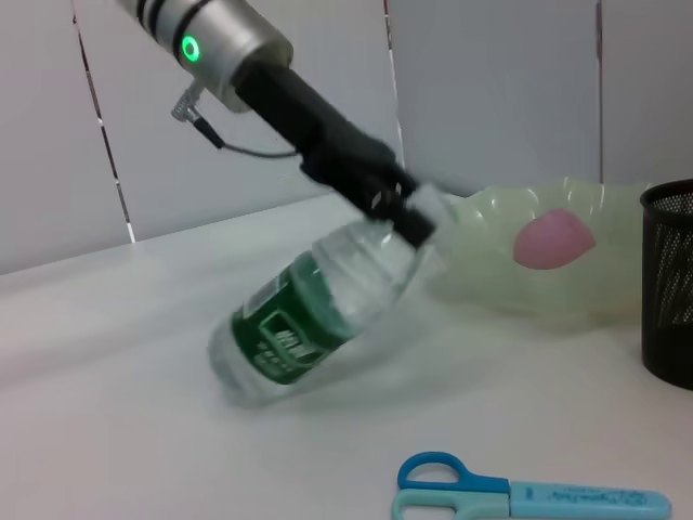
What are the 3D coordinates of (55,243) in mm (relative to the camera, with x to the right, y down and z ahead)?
(-375, -23, 832)

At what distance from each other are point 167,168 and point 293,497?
2.024 feet

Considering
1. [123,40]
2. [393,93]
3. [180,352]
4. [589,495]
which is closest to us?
[589,495]

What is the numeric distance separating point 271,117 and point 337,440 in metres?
0.19

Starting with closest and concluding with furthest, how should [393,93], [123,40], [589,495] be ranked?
1. [589,495]
2. [123,40]
3. [393,93]

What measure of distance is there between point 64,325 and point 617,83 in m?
0.54

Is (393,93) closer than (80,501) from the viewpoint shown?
No

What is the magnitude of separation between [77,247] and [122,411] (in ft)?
1.52

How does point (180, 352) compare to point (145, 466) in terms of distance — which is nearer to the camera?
point (145, 466)

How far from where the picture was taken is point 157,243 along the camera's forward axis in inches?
32.67

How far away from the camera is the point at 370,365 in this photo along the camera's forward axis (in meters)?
0.46

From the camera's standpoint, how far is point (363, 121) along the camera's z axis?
0.95 m

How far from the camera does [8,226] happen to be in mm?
806

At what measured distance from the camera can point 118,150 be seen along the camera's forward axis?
2.728ft

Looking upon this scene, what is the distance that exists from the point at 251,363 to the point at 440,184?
55.9cm

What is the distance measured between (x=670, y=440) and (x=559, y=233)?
22.0 centimetres

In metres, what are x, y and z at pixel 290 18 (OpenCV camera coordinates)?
(-0.083, -0.319, 0.867)

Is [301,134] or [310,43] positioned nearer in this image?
[301,134]

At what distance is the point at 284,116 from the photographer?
15.34 inches

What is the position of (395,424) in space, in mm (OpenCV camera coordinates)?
(25, 95, 384)

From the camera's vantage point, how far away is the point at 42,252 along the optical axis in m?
0.83

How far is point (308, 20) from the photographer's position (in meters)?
0.88

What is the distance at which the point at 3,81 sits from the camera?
2.505ft
